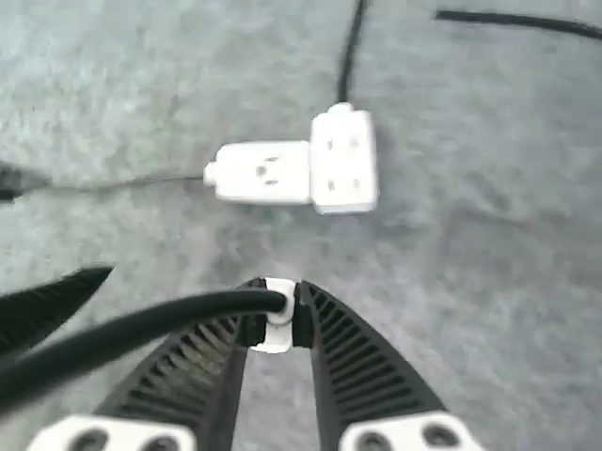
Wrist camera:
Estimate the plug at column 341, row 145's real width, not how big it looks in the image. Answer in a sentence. That'd be about 31 millimetres.
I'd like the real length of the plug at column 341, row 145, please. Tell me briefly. Somewhere around 58 millimetres.
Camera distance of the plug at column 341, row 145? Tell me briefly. 210 millimetres.
